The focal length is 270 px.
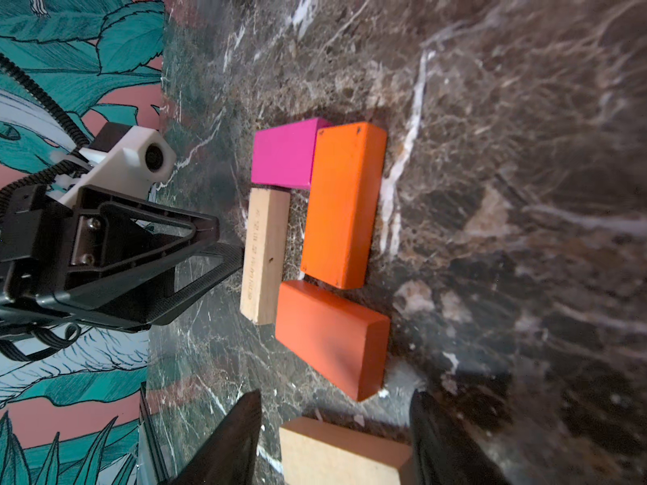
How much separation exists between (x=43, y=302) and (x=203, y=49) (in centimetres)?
26.6

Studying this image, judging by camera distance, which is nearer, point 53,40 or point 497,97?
point 497,97

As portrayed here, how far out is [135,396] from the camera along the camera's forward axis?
544 mm

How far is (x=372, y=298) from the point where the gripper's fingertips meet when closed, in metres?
0.041

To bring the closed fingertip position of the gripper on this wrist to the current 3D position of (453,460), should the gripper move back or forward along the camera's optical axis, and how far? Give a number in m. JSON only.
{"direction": "back", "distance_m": 0.032}

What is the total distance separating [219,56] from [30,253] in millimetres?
208

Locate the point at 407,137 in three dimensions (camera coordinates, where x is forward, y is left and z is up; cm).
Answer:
(10.5, -3.2, 3.8)

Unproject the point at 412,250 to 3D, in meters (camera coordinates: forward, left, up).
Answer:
(0.101, -0.034, -0.003)

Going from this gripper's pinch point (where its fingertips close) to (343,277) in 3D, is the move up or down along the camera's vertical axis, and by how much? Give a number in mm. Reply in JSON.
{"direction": "up", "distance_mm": 40}

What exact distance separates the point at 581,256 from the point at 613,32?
5.0 cm

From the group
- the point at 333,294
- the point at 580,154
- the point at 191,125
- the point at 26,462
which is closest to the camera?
the point at 580,154

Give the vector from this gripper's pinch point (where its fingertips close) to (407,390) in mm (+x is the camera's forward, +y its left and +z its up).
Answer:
(7, -28, 1)

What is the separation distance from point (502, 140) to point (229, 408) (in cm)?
24.7

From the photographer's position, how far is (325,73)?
142 mm

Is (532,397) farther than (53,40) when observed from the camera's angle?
No

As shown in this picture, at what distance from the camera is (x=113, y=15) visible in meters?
0.445

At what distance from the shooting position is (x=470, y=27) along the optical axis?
0.088 m

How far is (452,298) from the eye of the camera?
3.52 inches

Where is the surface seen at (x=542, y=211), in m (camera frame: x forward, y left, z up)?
(0.072, -0.059, 0.008)

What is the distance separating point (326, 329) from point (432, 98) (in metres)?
0.092

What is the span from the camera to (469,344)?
0.085 meters

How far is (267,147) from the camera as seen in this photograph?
15.5cm

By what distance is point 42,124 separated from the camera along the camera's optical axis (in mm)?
413

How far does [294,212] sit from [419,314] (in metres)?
0.089

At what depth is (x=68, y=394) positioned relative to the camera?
18.78 inches

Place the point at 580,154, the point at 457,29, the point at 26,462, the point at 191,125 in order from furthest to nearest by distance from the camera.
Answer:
the point at 26,462, the point at 191,125, the point at 457,29, the point at 580,154
